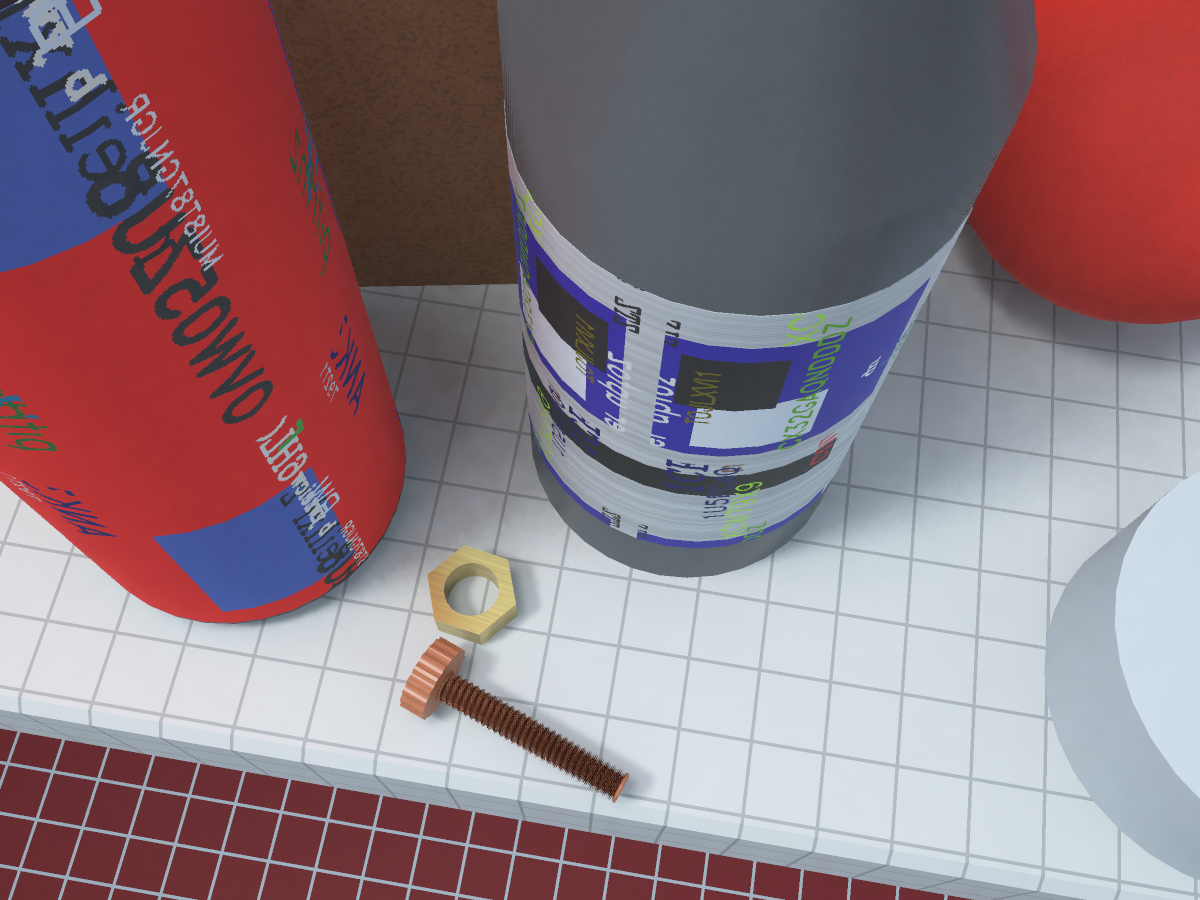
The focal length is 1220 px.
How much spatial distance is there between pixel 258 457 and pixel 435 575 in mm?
52

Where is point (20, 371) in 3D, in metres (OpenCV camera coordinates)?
(-0.053, -0.007, 0.112)

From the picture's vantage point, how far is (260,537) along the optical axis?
16.3cm

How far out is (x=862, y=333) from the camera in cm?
13.0

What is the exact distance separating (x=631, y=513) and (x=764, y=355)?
54mm

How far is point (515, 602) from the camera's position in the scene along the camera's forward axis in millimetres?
190

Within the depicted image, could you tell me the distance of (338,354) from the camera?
0.491 feet

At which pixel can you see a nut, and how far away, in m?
[464,569], 0.195 m

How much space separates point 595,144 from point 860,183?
0.023 metres

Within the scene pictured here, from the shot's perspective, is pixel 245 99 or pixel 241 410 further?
pixel 241 410

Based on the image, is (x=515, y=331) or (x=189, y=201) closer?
(x=189, y=201)

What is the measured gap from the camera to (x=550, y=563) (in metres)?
0.200

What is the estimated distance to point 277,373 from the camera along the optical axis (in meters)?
0.136

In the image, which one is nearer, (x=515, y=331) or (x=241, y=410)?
(x=241, y=410)

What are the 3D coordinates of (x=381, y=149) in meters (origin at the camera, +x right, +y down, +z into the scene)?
(-0.033, -0.045, 0.184)

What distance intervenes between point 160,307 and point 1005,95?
7.9 cm

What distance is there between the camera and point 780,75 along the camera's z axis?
0.098 meters

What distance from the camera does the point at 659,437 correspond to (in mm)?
151
